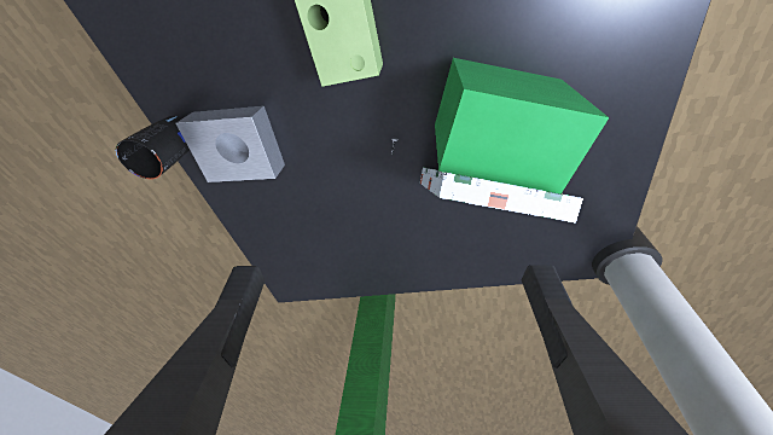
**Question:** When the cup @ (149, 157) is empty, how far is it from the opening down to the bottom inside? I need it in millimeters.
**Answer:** 77

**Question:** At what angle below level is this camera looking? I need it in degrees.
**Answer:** 51

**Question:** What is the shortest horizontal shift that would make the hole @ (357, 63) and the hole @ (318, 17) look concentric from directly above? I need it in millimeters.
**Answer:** 51

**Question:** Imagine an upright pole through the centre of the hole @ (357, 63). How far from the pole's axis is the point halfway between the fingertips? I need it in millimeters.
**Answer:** 54

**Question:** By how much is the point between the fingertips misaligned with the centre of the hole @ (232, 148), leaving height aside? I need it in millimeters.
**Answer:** 242

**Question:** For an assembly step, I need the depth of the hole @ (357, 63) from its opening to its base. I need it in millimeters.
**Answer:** 4

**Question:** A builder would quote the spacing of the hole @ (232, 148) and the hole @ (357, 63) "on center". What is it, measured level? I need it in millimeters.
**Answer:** 197

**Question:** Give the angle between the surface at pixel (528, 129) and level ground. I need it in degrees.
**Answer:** 0

